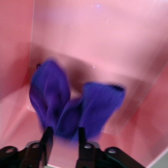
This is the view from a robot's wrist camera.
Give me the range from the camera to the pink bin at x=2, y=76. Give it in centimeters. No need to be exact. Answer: about 18 cm
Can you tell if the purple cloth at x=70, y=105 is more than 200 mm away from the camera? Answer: no
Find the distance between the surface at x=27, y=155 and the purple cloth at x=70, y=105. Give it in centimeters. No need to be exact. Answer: about 8 cm
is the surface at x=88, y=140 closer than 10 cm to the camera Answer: no
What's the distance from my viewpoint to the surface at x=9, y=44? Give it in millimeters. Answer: about 174 mm
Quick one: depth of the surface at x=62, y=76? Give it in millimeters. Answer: about 195 mm
